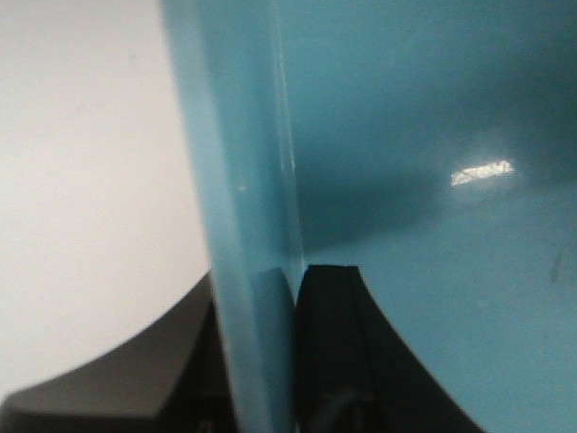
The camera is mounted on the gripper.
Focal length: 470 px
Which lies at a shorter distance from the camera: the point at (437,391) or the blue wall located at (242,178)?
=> the point at (437,391)
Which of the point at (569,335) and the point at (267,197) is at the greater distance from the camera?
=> the point at (569,335)
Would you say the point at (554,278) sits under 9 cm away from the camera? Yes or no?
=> no
